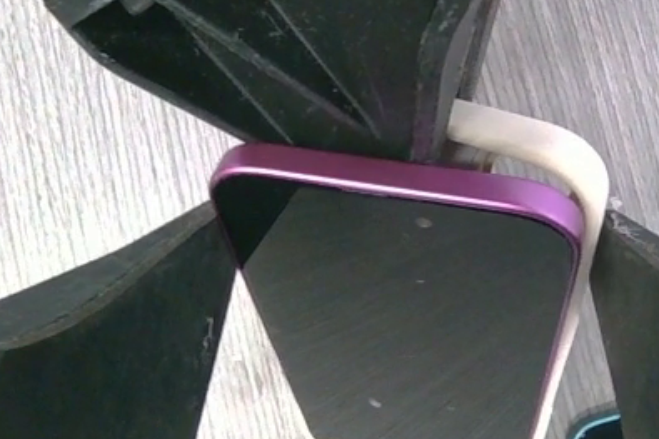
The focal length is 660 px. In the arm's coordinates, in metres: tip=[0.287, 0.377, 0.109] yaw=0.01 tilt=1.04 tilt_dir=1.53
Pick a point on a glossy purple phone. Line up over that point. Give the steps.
Glossy purple phone: pixel (409, 284)
Spot straight below the gripper: (409, 225)
Offset right in the picture ~ -0.001 m
Offset up in the picture ~ -0.012 m
Picture right, in the arm's axes = (cos(yaw), sin(yaw)) = (cos(0.01), sin(0.01)) = (1.000, 0.010)
Picture up, in the arm's axes = (-sin(yaw), cos(yaw)) = (-0.010, 1.000)
Move = offset right * picture right + offset up * picture up = -0.001 * (1.000, 0.010) + (-0.012) * (-0.010, 1.000) = (-0.001, -0.012) m
Target = tip + move = (0.287, 0.377) + (-0.001, -0.012) = (0.286, 0.365) m
Distance to move = sqrt((-0.001)**2 + (-0.012)**2) = 0.012 m
Lined up before the move (within 0.02 m)? 0.012 < 0.02, so yes
